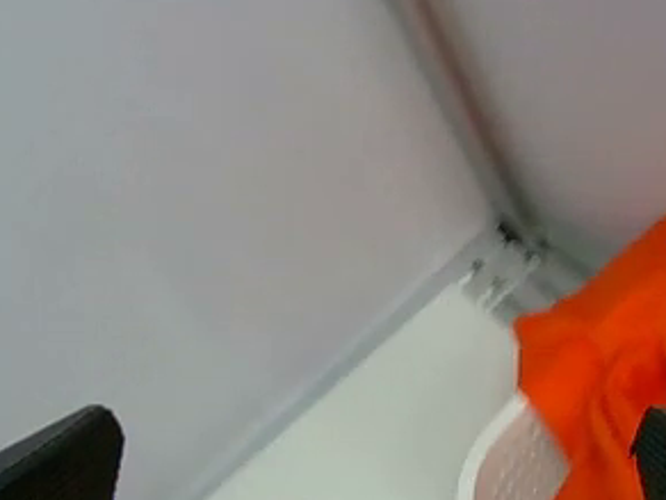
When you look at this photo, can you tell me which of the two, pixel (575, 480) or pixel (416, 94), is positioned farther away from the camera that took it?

Pixel (416, 94)

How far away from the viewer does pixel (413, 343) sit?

0.735 m

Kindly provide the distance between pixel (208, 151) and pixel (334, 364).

0.228 m

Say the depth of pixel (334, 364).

0.758 m

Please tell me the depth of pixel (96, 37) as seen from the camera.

0.556 m

